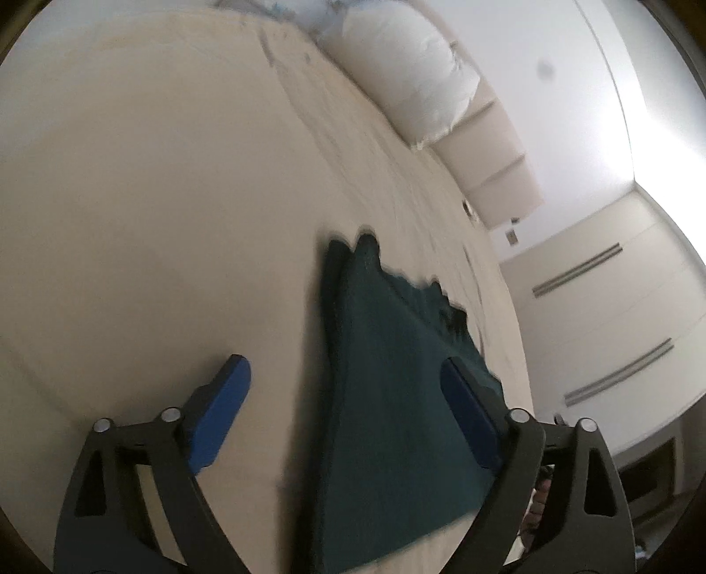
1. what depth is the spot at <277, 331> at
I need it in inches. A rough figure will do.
About 6 inches
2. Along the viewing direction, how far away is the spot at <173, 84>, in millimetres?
About 156 millimetres
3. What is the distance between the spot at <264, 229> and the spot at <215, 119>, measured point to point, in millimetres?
About 116 millimetres
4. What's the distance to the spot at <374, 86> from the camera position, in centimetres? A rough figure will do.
About 84 centimetres
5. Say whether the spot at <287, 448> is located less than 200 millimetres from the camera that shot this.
Yes
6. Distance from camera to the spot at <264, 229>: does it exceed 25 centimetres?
No
